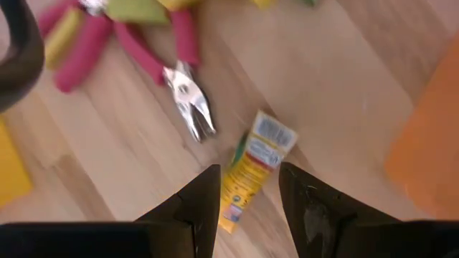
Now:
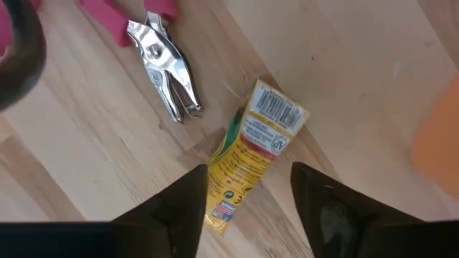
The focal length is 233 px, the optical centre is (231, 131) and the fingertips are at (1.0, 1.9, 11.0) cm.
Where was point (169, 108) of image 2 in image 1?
[192, 132]
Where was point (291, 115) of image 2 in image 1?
[284, 137]
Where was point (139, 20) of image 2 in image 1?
[171, 66]
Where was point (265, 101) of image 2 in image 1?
[264, 126]
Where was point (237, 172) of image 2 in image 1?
[243, 181]
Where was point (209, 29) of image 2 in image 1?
[223, 73]
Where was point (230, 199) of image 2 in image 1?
[237, 202]
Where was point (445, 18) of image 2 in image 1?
[399, 66]
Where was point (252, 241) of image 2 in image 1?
[256, 244]
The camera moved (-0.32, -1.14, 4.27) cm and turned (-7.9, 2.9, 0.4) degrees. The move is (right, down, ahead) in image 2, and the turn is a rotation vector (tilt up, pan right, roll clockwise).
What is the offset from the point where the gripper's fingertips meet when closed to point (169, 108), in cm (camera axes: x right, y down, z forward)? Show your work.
Match in image 1: (192, 132)
Lens distortion: small
Corrected for the turn = (192, 132) rotated by (7.9, -2.9, -0.4) degrees = (179, 100)
Parallax in x = 179 - 169 = 10 px
Pixels from centre = 179 - 231 = -52 px
Depth = (focal length * move right - pixels from centre * move ahead) / parallax = (233 * (-0.32) - (-52) * 4.27) / 10 = (-74.56 - (-222.04)) / 10 = 147.48 / 10 = 14.7 cm
Right of the camera = (x - centre x) * depth / focal length = (169 - 231) * 14.7 / 233 = -3.9 cm
Down from the camera = (y - centre y) * depth / focal length = (108 - 131) * 14.7 / 233 = -1.5 cm
Offset = (right, down, depth) - fingertips = (-3.9, -1.5, 14.7) - (1.0, 1.9, 11.0) = (-4.9, -3.4, 3.7) cm
Between the fingers? no
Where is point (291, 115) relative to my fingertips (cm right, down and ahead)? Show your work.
Match in image 1: (284, 137)
Lens distortion: small
Corrected for the turn = (284, 137) rotated by (7.9, -2.9, -0.4) degrees = (272, 105)
Parallax in x = 272 - 291 = -19 px
Pixels from centre = 272 - 231 = 41 px
Depth = (focal length * move right - pixels from centre * move ahead) / parallax = (233 * (-0.32) - 41 * 4.27) / (-19) = (-74.56 - 175.07) / (-19) = -249.63 / (-19) = 13.1 cm
Right of the camera = (x - centre x) * depth / focal length = (291 - 231) * 13.1 / 233 = 3.4 cm
Down from the camera = (y - centre y) * depth / focal length = (115 - 131) * 13.1 / 233 = -0.9 cm
Offset = (right, down, depth) - fingertips = (3.4, -0.9, 13.1) - (1.0, 1.9, 11.0) = (2.4, -2.8, 2.1) cm
Between the fingers? no
